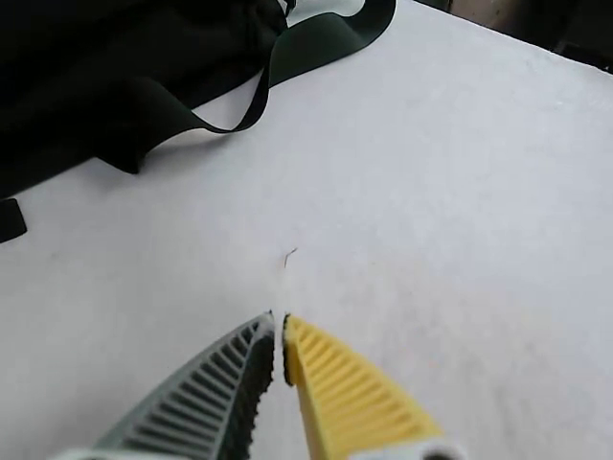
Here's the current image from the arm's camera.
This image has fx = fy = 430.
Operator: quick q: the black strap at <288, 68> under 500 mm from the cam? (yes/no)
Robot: yes
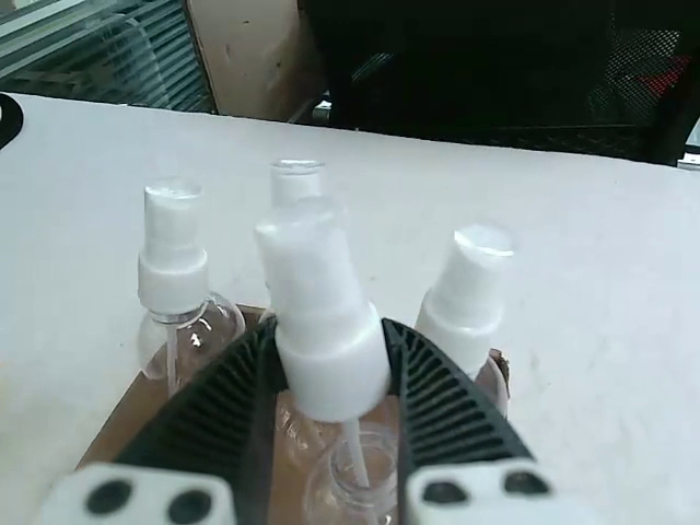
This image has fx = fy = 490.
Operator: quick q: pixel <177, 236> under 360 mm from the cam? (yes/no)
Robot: yes
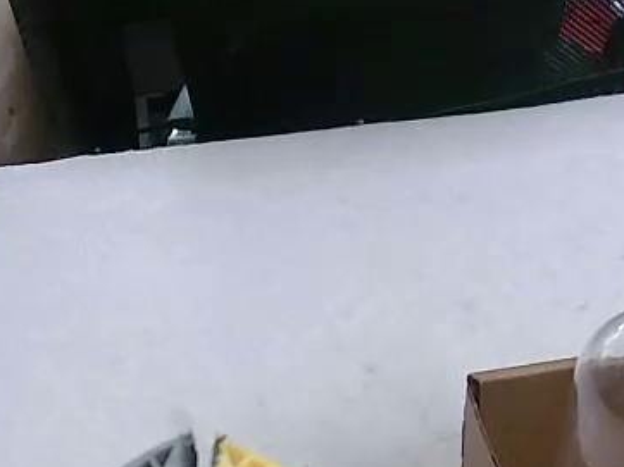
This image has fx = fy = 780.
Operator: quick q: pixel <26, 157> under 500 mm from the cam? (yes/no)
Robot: no
